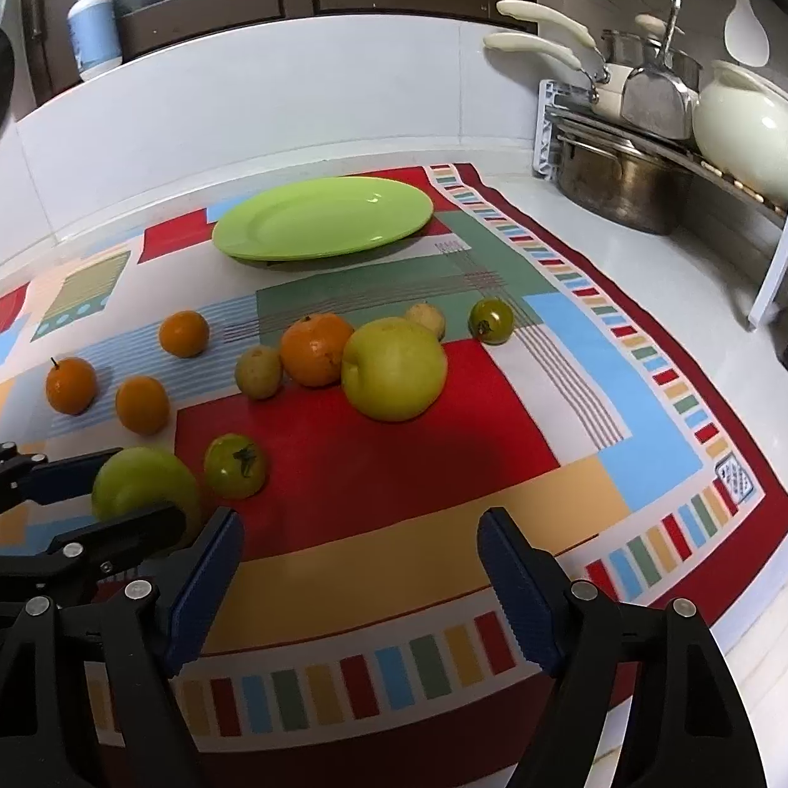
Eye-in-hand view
is the green apple at (394, 366) over 32 millimeters wide

yes

Quick one: the lime-green plate at (336, 214) or the green apple at (394, 366), which is farther out from the camera? Tell me briefly.

The more distant is the lime-green plate.

